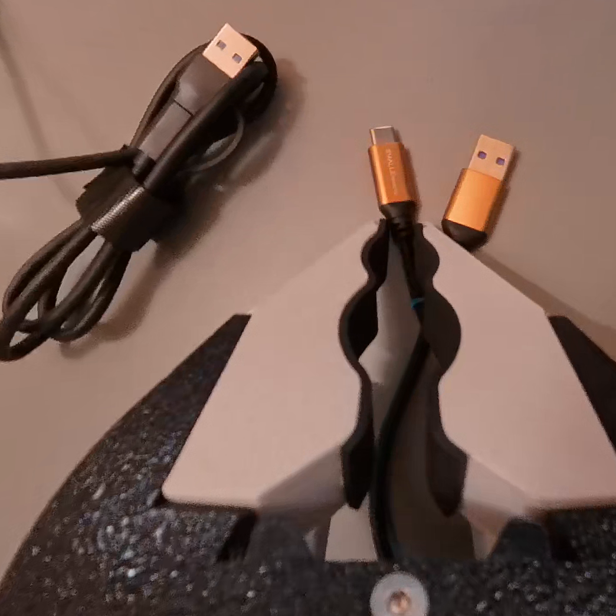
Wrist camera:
The depth of the spot at pixel (446, 115) exceeds that of the spot at pixel (271, 451) by seventy-three millimetres.
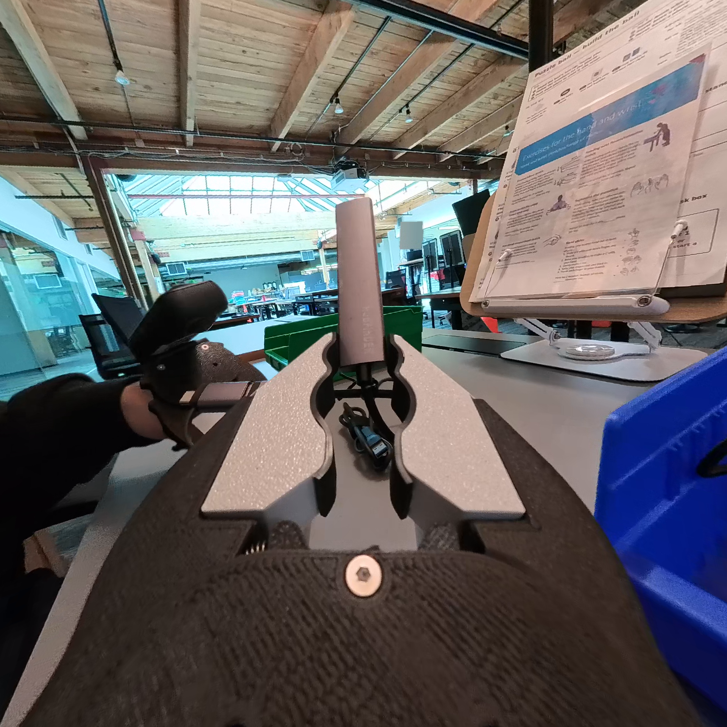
The depth of the green bin at (299, 338) exceeds that of the document stand at (591, 303) by one hundred fifty-one millimetres.
